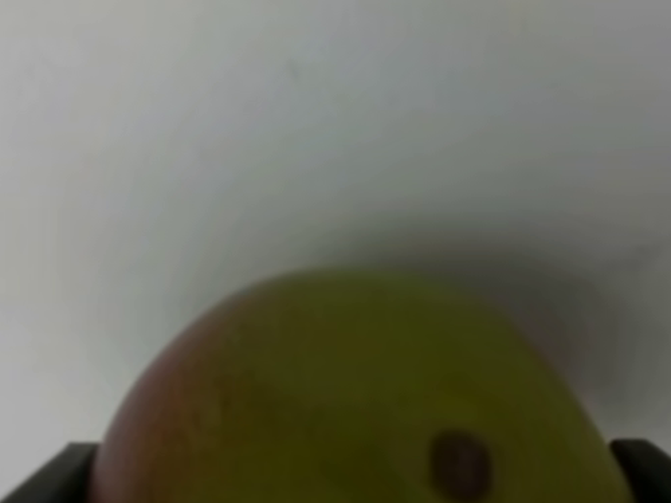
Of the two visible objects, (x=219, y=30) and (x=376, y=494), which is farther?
(x=219, y=30)

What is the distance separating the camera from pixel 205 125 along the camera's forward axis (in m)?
0.128

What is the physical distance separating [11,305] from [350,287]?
2.66 inches

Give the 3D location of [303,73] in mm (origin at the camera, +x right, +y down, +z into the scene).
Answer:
(-5, -27, 124)

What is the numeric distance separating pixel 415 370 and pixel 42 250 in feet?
0.240

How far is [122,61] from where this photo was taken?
0.125 m

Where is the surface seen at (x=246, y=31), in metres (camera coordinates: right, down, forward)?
(-0.013, -0.032, 0.122)

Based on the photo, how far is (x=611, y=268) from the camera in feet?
0.430

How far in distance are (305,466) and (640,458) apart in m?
0.050

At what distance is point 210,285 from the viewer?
13.8 cm

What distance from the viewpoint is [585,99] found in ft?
0.399

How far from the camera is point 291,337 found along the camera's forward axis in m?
0.100

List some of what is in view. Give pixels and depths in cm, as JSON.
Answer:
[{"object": "pear", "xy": [364, 450], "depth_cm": 9.0}]

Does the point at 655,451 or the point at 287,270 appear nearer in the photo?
the point at 655,451

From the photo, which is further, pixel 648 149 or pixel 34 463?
pixel 34 463

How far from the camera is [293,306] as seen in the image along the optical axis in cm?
10.5

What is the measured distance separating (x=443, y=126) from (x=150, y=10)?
0.153 ft

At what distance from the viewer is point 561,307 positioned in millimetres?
134
